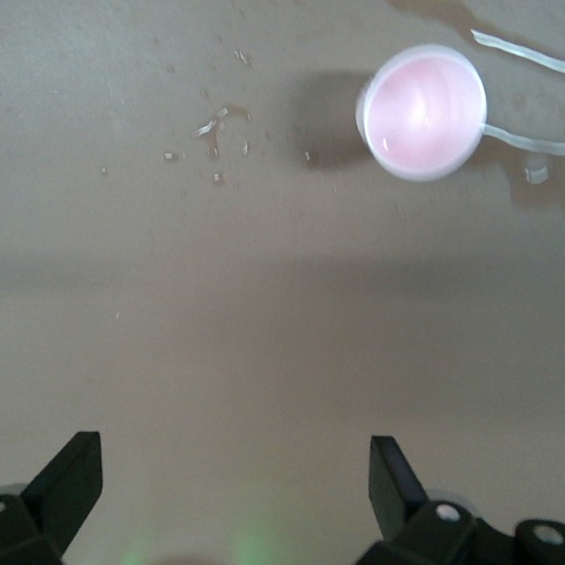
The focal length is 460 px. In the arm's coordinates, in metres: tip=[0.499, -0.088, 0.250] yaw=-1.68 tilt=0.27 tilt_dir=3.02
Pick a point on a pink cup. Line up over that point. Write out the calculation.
Pink cup: pixel (421, 106)
Spot straight below the gripper: (253, 255)
Gap right in the picture ≈ 0.126 m
Gap up in the picture ≈ 0.121 m
Picture right, in the arm's axes = (cos(yaw), sin(yaw)) = (cos(-1.68), sin(-1.68)) = (-0.109, -0.994)
Picture up, in the arm's axes = (-sin(yaw), cos(yaw)) = (0.994, -0.109)
Move = gap right * picture right + gap up * picture up = 0.126 * (-0.109, -0.994) + 0.121 * (0.994, -0.109) = (0.107, -0.138) m
New position = tip + move = (0.499, -0.088) + (0.107, -0.138) = (0.606, -0.226) m
Length of the move = sqrt(0.107^2 + (-0.138)^2) = 0.175 m
Lined up before the move (within 0.02 m)? 0.175 >= 0.02, so no
